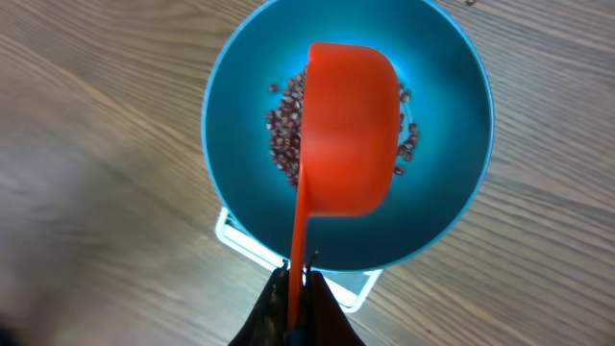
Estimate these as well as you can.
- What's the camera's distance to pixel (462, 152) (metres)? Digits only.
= 0.185
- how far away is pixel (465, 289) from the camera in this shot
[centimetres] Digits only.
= 26.6
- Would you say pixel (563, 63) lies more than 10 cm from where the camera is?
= yes
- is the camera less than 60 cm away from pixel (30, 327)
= yes
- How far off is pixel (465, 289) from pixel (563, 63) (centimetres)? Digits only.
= 19.3
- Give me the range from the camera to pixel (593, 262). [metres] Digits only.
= 0.239
